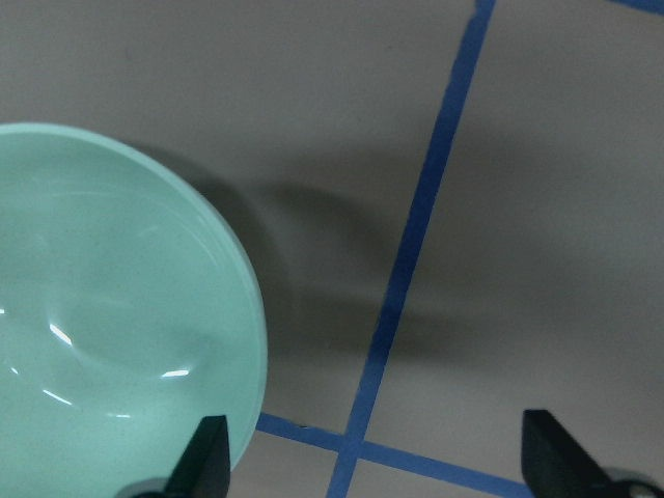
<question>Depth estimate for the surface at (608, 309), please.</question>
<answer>It's 0.217 m away.</answer>
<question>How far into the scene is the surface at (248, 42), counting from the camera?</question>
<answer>About 0.208 m.</answer>
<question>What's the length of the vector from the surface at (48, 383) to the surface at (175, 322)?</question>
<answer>About 0.062 m apart.</answer>
